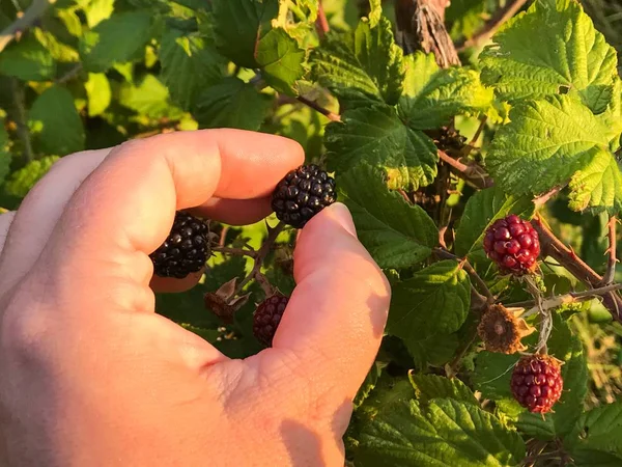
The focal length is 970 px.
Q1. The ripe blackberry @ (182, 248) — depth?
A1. 11.0 inches from the camera.

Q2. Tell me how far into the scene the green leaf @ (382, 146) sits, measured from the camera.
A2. 12.5 inches.

